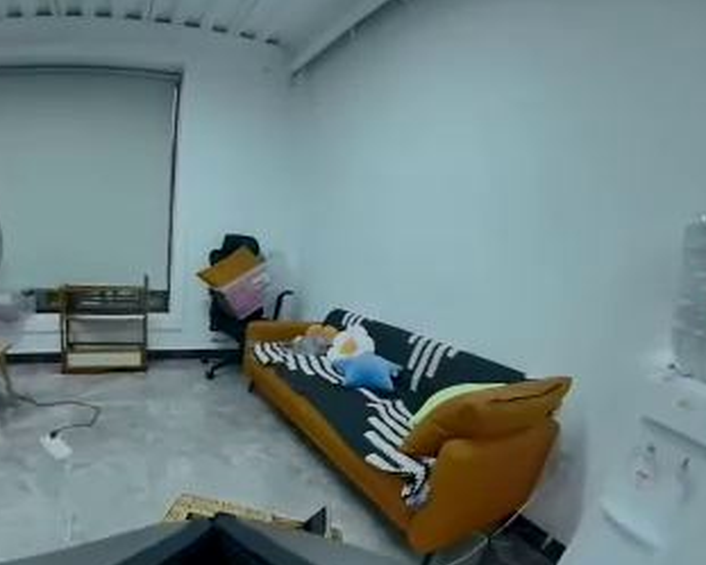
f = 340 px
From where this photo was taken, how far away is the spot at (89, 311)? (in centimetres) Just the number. 221
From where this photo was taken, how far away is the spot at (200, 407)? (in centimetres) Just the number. 195
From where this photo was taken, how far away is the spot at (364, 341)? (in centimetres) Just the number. 220
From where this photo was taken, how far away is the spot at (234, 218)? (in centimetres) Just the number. 292
